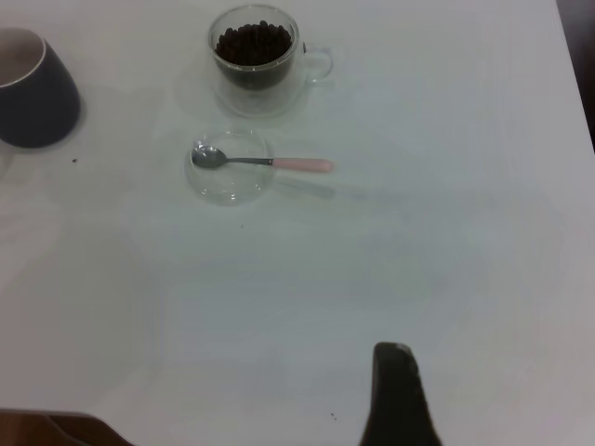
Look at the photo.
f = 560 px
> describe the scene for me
A white tabletop is seen from above, with a clear glass cup of dark brown beans near the top and a small clear dish below it. A spoon with a pink handle rests on the dish. A dark cup is partly in view at the upper left, and a dark, blurry shape pokes in at the bottom edge.
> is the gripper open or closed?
Can't tell, since only a dark blurry shape that may be part of the gripper shows at the bottom edge.
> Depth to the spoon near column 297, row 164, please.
53.9 cm.
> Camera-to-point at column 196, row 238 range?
50.4 cm.
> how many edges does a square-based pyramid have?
It has eight edges, four around the base and four meeting at the apex.
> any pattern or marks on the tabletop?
plain white with a few small dark specks
